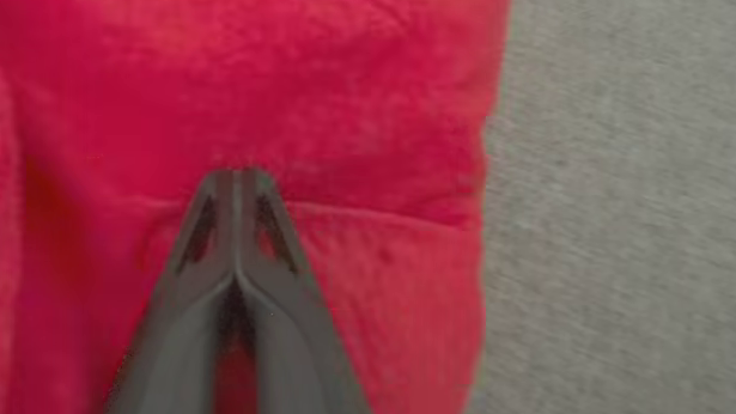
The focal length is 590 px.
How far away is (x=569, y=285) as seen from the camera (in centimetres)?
13.2

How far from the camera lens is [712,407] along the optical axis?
129mm

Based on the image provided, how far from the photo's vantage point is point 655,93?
0.15 metres

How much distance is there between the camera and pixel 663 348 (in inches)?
5.17

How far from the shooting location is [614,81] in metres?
0.15

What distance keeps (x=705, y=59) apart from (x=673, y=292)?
6.1 centimetres

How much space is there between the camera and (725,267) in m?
0.14

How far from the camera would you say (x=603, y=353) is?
0.424 feet

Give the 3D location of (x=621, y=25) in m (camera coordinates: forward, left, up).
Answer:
(0.157, -0.062, 0.045)

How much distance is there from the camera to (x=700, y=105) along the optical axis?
152mm

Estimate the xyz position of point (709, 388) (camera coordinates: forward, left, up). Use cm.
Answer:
(13.0, -6.6, -3.5)

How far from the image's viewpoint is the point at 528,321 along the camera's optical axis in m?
0.13

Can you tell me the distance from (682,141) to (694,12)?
0.04 meters

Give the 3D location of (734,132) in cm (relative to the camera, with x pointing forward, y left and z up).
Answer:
(15.1, -8.3, 1.8)
